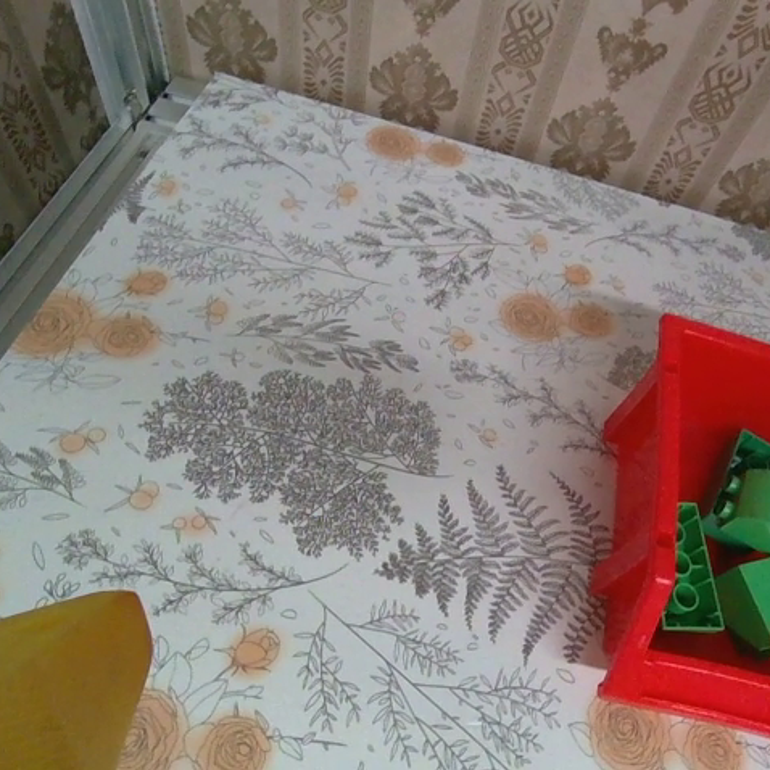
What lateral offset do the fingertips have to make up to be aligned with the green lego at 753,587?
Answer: The side offset from the fingertips to the green lego at 753,587 works out to 14.5 centimetres right.
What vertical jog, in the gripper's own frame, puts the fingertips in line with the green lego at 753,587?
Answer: For the arm to point straight at the green lego at 753,587, its up/down shift in the tool frame is 14.7 centimetres down.
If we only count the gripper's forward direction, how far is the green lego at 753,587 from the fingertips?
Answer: Projected onto the approach axis, the distance from the fingertips to the green lego at 753,587 comes to 16.0 centimetres.
